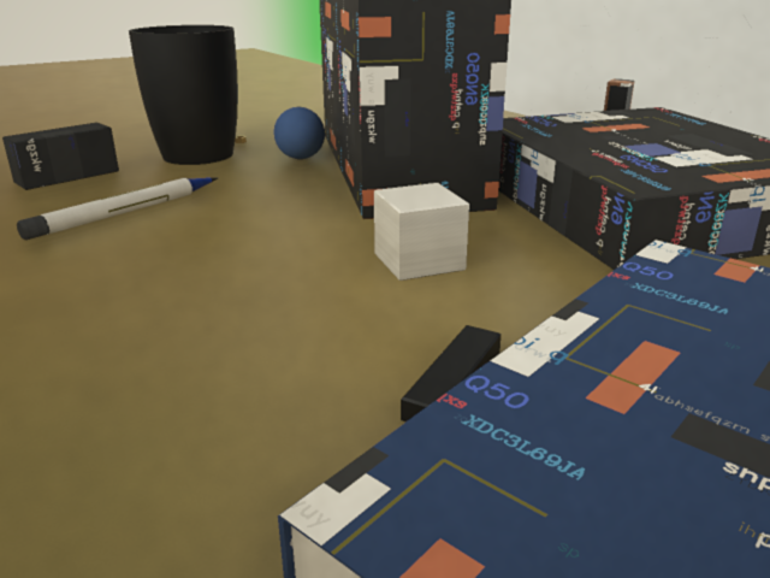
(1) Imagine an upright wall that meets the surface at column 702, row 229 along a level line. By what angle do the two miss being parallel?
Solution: 0°
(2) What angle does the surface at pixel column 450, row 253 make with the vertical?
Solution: 0°
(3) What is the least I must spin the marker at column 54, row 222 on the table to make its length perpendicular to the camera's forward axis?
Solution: 49°
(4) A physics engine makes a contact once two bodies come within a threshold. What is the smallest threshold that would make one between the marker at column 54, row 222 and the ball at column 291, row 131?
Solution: 7 centimeters
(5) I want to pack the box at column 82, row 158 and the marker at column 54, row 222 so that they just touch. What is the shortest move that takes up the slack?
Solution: 9 centimeters
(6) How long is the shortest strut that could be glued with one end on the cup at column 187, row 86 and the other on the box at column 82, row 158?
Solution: 3 centimeters
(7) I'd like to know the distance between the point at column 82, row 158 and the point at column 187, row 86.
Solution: 10 centimeters
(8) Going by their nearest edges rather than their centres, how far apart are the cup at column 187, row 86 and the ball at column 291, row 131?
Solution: 3 centimeters
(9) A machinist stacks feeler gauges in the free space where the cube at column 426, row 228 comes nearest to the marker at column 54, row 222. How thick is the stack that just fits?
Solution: 17 centimeters
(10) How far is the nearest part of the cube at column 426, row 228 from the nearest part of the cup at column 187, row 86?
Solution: 23 centimeters
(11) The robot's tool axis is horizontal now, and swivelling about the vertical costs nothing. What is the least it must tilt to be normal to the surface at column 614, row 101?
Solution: 0°
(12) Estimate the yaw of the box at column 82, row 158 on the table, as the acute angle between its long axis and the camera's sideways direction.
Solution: 43°
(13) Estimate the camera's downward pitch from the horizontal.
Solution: 26°
